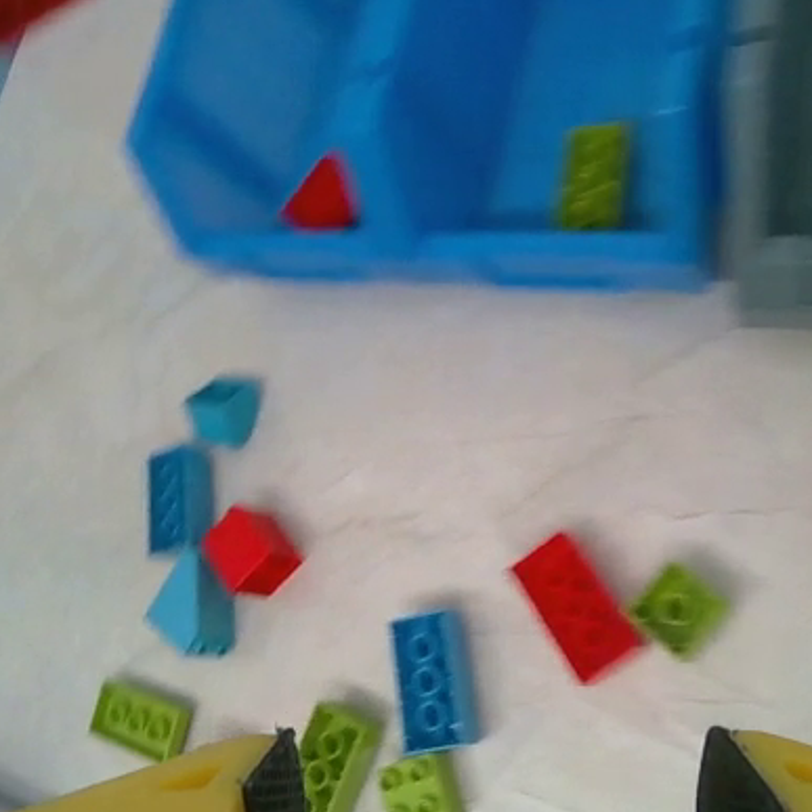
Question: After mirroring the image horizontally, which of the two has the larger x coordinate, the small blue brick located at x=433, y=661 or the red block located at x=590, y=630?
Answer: the small blue brick

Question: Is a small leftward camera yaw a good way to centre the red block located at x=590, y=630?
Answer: no

